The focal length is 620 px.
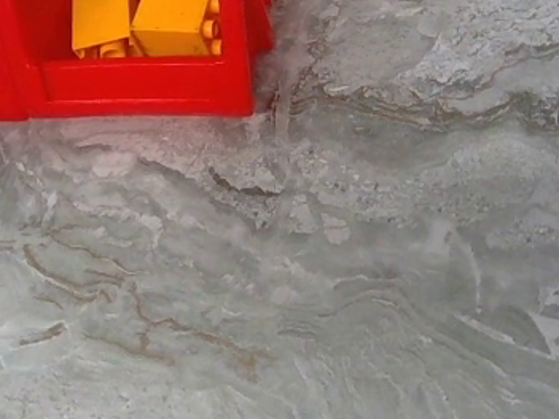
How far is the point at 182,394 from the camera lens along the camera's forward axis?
275mm

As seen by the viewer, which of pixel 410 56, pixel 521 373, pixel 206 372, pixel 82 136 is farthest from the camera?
pixel 82 136

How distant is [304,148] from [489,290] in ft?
0.356

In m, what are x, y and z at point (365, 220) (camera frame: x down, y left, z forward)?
(0.005, -0.039, 0.287)

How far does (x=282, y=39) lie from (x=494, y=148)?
127 millimetres

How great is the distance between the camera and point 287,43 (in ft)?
1.094

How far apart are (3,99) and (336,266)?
18.7cm

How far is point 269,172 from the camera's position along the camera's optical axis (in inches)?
12.07

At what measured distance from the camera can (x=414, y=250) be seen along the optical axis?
0.278 m

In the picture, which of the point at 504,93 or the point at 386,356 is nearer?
the point at 386,356

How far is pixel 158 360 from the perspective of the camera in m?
0.283

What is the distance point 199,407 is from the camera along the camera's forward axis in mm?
272

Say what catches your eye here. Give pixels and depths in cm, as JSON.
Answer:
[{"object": "red tray", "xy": [144, 90], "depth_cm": 29.3}, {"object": "table", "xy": [478, 190], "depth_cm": 28.2}]

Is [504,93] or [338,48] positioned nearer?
[504,93]

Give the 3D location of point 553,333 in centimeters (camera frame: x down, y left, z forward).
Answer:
(5.0, -11.0, 25.3)

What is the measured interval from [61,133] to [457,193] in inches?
8.42

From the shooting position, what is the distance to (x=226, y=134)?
0.320 m

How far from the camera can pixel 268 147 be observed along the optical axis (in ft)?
1.024
